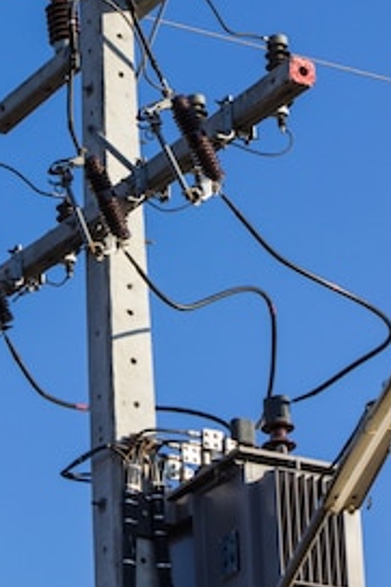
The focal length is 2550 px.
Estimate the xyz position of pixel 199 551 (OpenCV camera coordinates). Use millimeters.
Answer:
(22, 1324, 13134)

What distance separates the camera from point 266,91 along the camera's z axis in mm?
13453

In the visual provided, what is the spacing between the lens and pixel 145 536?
13237 millimetres

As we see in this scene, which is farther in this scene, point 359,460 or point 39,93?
point 39,93

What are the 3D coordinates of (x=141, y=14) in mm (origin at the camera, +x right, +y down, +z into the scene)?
(-312, -1618, 14748)

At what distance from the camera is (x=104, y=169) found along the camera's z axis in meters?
14.1

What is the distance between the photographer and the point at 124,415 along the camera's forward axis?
1339 centimetres

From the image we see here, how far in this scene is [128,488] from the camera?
1325 centimetres

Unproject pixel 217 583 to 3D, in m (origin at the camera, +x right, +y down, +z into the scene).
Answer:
(0.11, 1.48, 13.05)

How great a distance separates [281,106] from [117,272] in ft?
4.26

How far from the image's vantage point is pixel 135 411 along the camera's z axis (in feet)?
44.1

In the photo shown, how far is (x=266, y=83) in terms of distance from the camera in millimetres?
13483

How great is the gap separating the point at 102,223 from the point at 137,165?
15.8 inches

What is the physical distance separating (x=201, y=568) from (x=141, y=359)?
1.22 m

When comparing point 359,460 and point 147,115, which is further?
point 147,115

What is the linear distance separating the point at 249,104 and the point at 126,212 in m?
0.98

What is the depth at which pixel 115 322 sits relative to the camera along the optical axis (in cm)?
1366

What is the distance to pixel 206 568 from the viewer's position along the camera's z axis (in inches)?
516

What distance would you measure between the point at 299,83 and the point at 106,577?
9.05ft

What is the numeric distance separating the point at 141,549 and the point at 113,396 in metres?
0.83

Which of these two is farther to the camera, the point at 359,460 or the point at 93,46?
the point at 93,46
